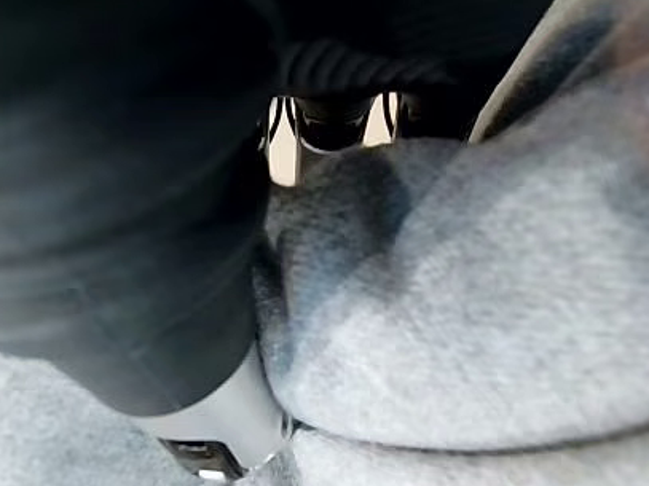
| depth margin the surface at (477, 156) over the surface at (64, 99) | 0.032 m |
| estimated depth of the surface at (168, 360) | 0.064 m |
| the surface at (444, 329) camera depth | 0.063 m |
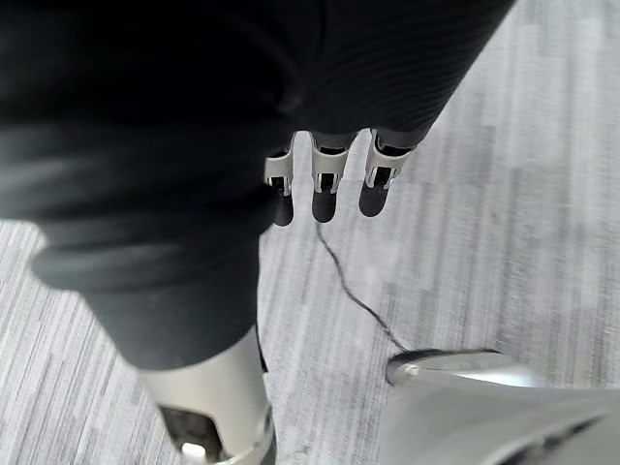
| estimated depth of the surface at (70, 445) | 0.821 m |
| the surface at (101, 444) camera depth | 0.768 m |
